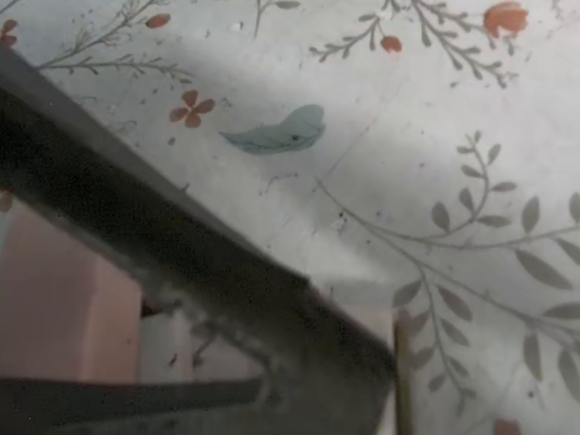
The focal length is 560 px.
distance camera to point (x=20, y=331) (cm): 9.7
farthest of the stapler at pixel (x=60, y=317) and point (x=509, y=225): point (x=509, y=225)
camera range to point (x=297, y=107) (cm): 15.1
